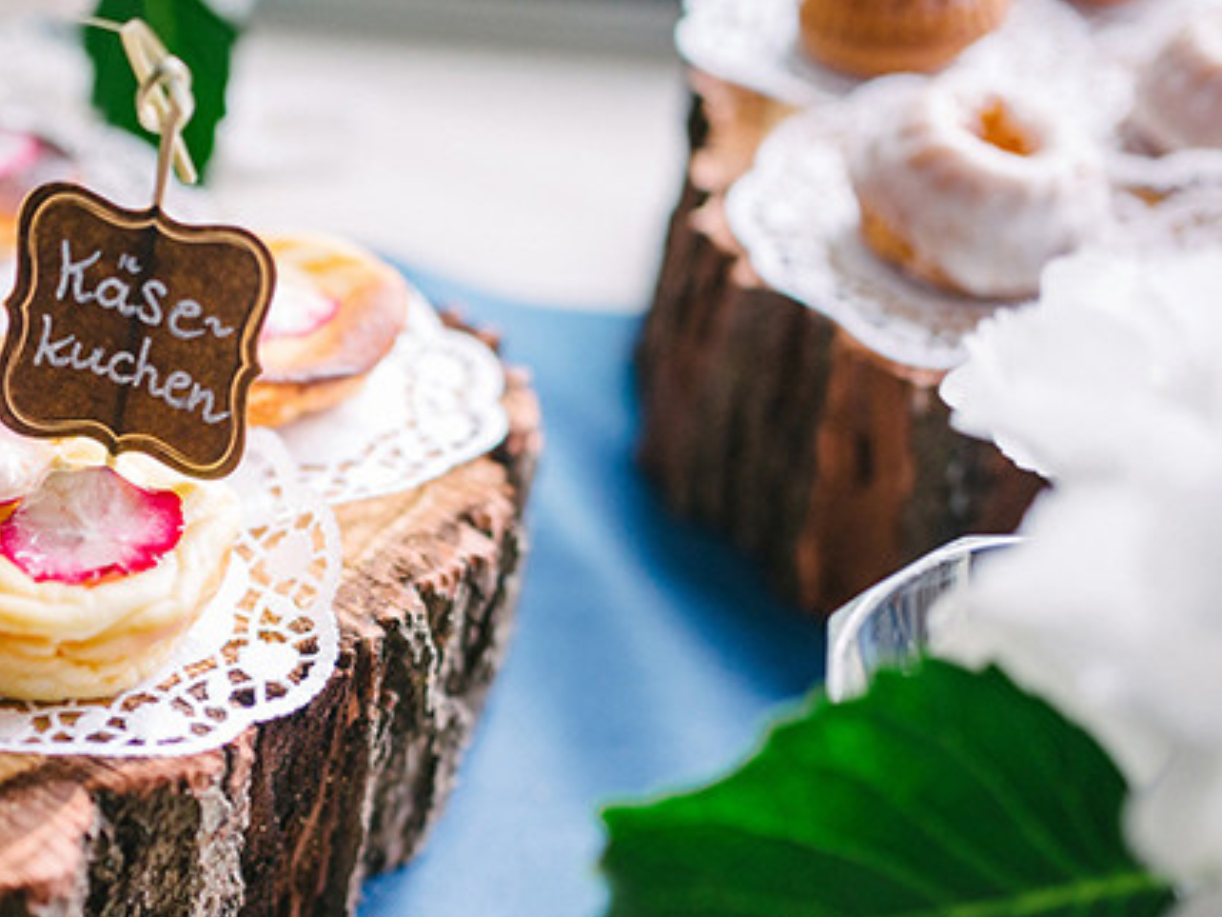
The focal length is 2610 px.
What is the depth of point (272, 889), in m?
0.548
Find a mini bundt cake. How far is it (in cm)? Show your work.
Pixel: (975, 187)
Edge pixels: (849, 161), (1109, 212)
Size in pixels = sqrt((1109 - 849)**2 + (212 - 161)**2) = 265 px
Physical size ~ 6.2 cm
Depth = focal length * physical size / size in pixels = 2610 * 6.2 / 265 = 61.1 cm
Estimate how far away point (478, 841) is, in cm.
60.5
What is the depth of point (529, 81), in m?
0.883
